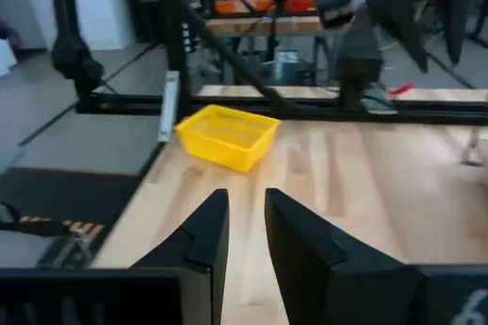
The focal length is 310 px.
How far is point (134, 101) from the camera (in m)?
0.72
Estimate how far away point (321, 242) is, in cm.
6.7
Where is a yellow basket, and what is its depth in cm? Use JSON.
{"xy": [217, 130], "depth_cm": 61.3}
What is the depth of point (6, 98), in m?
2.94
